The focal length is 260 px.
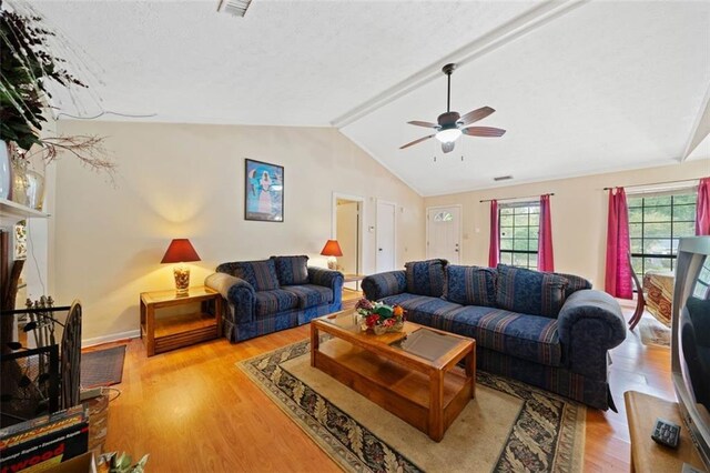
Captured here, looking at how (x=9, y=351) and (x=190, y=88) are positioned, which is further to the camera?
(x=190, y=88)

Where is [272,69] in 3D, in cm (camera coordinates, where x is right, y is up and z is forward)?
(-74, 149, 232)

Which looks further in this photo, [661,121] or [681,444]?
[661,121]

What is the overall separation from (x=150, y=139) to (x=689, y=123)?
6371mm

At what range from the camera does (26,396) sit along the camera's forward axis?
42.4 inches

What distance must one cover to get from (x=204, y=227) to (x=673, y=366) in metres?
4.01

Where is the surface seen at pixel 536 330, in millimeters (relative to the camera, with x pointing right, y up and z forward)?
(1358, -702, 1950)

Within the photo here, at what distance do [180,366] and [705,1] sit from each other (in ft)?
16.6

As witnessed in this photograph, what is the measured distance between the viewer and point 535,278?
236 centimetres

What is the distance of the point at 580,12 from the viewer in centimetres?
213

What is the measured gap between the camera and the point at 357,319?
7.21ft

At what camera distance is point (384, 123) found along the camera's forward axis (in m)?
4.31

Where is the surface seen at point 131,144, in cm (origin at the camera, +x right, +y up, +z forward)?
(-245, 100, 285)

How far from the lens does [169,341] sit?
2.56m

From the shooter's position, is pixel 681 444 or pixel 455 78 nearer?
pixel 681 444

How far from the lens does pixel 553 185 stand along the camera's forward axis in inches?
194

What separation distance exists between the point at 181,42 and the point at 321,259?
11.2 ft

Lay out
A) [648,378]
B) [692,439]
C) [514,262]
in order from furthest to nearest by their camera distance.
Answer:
[514,262], [648,378], [692,439]

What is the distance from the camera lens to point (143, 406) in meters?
1.76

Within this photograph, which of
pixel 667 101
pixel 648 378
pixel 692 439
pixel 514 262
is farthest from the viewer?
pixel 514 262

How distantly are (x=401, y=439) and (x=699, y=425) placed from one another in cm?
120

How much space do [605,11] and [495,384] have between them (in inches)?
122

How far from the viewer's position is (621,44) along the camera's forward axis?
233 cm
